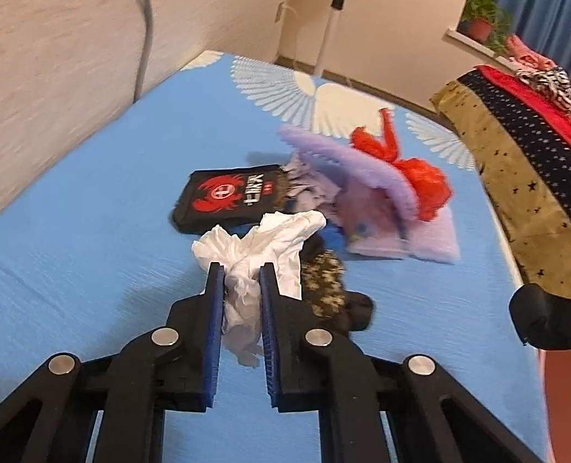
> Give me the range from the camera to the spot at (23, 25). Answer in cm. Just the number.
14.0
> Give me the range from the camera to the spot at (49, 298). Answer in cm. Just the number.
16.6
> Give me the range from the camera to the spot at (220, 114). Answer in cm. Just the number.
37.2
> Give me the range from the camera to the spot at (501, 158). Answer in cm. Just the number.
70.9
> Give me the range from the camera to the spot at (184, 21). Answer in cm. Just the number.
38.2
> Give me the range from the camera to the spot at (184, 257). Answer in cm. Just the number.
22.8
